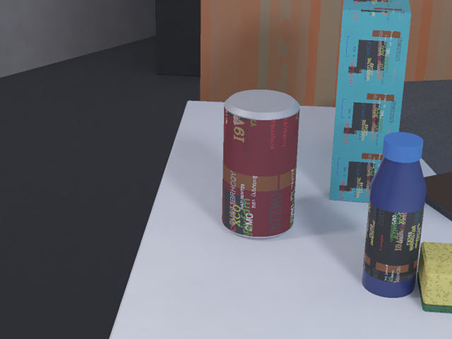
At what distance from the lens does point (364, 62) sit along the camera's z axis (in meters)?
0.85

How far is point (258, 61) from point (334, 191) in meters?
0.53

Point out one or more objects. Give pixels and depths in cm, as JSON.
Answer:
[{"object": "can", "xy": [259, 163], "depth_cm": 80.0}]

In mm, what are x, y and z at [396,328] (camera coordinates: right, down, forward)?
(131, 121, 713)

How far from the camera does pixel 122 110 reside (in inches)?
123.37

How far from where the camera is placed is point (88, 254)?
7.386ft

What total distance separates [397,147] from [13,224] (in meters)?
1.82

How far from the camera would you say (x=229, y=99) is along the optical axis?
81.3 cm

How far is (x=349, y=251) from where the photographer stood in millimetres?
820

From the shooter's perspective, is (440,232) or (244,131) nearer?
(244,131)

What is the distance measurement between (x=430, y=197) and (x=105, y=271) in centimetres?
138.3

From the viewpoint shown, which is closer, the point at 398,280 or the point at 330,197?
the point at 398,280

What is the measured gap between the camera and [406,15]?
2.711ft

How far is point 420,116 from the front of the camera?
1120 mm

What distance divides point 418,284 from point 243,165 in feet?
0.58

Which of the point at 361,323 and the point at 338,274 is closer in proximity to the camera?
the point at 361,323

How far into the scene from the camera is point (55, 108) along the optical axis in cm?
314.0

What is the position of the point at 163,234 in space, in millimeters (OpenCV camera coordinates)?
(-57, 58, 842)
